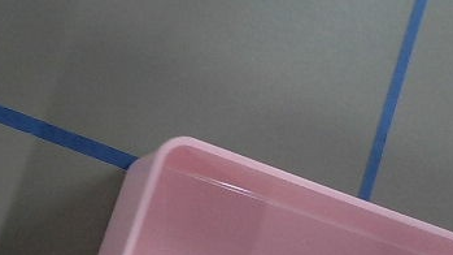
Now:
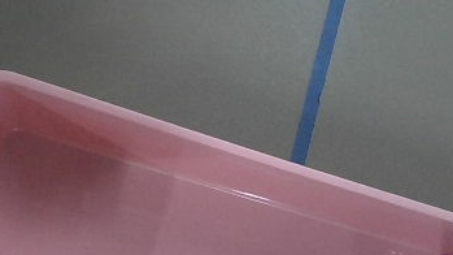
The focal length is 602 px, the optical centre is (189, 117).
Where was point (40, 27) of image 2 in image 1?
[164, 73]
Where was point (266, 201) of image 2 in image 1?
[340, 225]
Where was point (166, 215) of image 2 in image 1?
[261, 235]
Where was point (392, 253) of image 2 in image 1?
out of view
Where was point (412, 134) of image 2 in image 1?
out of view
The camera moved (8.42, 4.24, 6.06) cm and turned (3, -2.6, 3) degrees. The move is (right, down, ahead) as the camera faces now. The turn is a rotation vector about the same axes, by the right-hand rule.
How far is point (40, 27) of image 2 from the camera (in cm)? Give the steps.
In image 1: (164, 73)
Lens distortion: small
Corrected for the turn = (164, 73) rotated by (-3, 2.6, -3) degrees = (190, 105)
Parallax in x = 190 − 40 = 150 px
Pixels from centre = 190 − 189 = 1 px
Depth = (focal length × move right − pixels from centre × move ahead) / parallax = (602 × 8.42 − 1 × 6.06) / 150 = (5068.84 − 6.06) / 150 = 5062.78 / 150 = 33.8 cm
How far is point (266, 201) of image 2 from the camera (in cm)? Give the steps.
In image 1: (340, 225)
Lens distortion: small
Corrected for the turn = (340, 225) rotated by (-3, 2.6, -3) degrees = (378, 250)
Parallax in x = 378 − 266 = 112 px
Pixels from centre = 378 − 189 = 189 px
Depth = (focal length × move right − pixels from centre × move ahead) / parallax = (602 × 8.42 − 189 × 6.06) / 112 = (5068.84 − 1145.34) / 112 = 3923.5 / 112 = 35.0 cm
